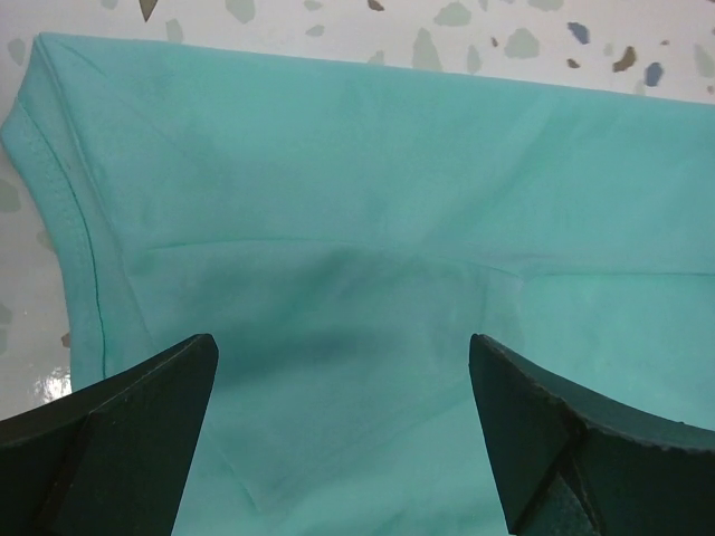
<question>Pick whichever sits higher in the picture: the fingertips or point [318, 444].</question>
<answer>The fingertips.</answer>
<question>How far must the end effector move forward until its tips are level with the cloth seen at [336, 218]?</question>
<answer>0.079 metres forward.</answer>
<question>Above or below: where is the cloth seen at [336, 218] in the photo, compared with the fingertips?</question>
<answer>Above.</answer>
